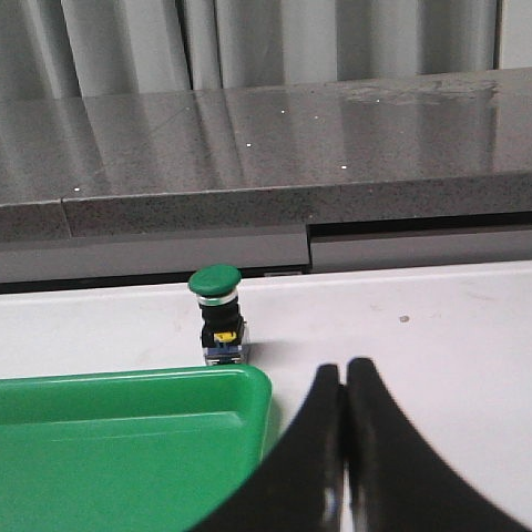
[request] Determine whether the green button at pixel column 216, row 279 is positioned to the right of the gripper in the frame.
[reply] No.
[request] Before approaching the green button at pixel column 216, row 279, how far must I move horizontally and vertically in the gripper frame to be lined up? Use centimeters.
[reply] 9.5 cm left and 8.7 cm down.
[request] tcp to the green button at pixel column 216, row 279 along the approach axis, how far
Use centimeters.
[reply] Around 26.7 cm.
